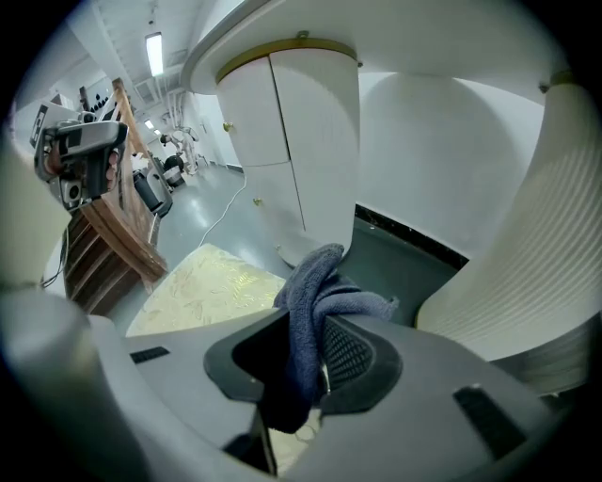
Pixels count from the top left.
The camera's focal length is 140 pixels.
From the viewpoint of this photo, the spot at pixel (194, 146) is 2732mm away.
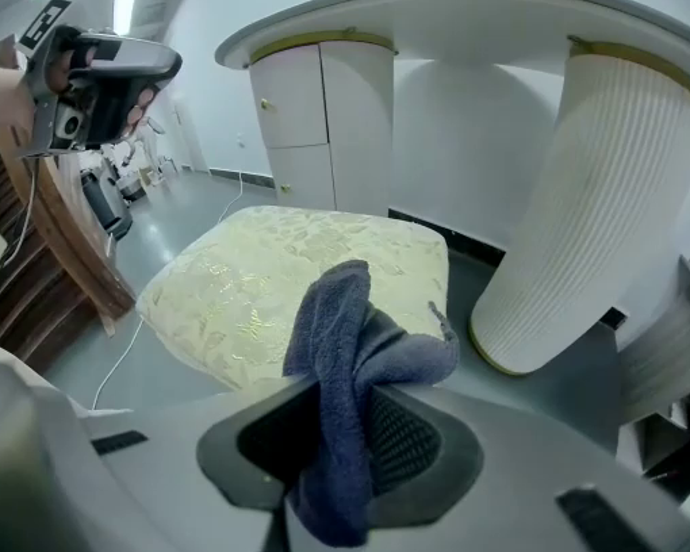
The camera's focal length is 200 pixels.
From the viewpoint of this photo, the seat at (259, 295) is 177mm away.
